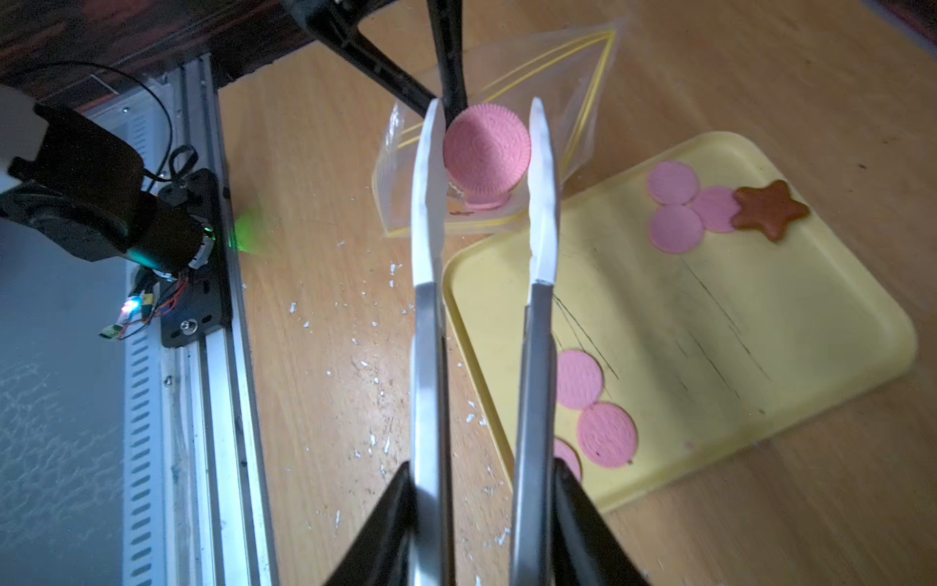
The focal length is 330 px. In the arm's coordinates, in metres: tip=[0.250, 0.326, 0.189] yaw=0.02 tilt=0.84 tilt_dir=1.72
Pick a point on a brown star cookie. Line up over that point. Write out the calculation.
Brown star cookie: at (768, 208)
Spot straight below the gripper: (476, 477)
Offset right in the image ≈ 0.216 m
Offset up in the image ≈ 0.169 m
Image right, in the arm's axes = (cos(yaw), sin(yaw)) = (cos(0.02), sin(0.02)) = (1.000, 0.020)
Image up, in the arm's axes = (-sin(yaw), cos(yaw)) = (-0.020, 1.000)
Move = offset right × image right + offset up × image up = 0.216 × (1.000, 0.020) + 0.169 × (-0.020, 1.000) = (0.213, 0.173) m
New position = tip + move = (0.250, 0.326) + (0.213, 0.173) = (0.463, 0.499) m
Distance to move = √(0.213² + 0.173²) = 0.274 m
Already lined up (within 0.02 m)? 0.274 ≥ 0.02, so no
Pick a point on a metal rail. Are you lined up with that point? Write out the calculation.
Metal rail: at (203, 354)
Spot straight below the gripper: (476, 477)
Offset right in the image ≈ -0.306 m
Offset up in the image ≈ 0.071 m
Image right, in the arm's axes = (cos(yaw), sin(yaw)) = (cos(0.02), sin(0.02)) = (1.000, 0.020)
Image up, in the arm's axes = (-sin(yaw), cos(yaw)) = (-0.020, 1.000)
Move = offset right × image right + offset up × image up = -0.306 × (1.000, 0.020) + 0.071 × (-0.020, 1.000) = (-0.307, 0.065) m
New position = tip + move = (0.250, 0.326) + (-0.307, 0.065) = (-0.057, 0.391) m
Distance to move = √((-0.307)² + 0.065²) = 0.314 m
Lined up (within 0.02 m)? 0.314 ≥ 0.02, so no
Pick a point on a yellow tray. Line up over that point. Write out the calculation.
Yellow tray: at (760, 329)
Spot straight below the gripper: (476, 477)
Offset right in the image ≈ 0.197 m
Offset up in the image ≈ 0.079 m
Image right, in the arm's axes = (cos(yaw), sin(yaw)) = (cos(0.02), sin(0.02)) = (1.000, 0.020)
Image up, in the arm's axes = (-sin(yaw), cos(yaw)) = (-0.020, 1.000)
Move = offset right × image right + offset up × image up = 0.197 × (1.000, 0.020) + 0.079 × (-0.020, 1.000) = (0.195, 0.083) m
New position = tip + move = (0.250, 0.326) + (0.195, 0.083) = (0.445, 0.409) m
Distance to move = √(0.195² + 0.083²) = 0.212 m
Already lined up (within 0.02 m)? 0.212 ≥ 0.02, so no
